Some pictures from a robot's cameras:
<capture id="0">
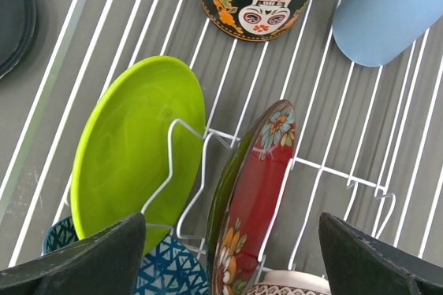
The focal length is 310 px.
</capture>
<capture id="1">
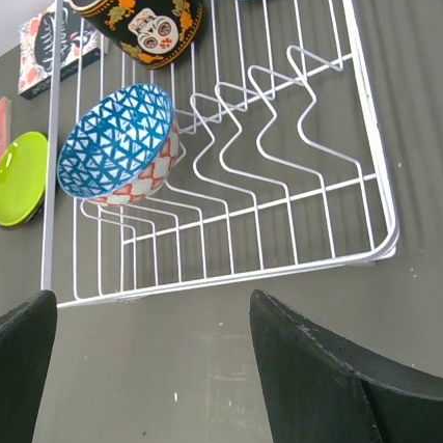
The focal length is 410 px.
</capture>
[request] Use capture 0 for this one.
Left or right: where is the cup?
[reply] right
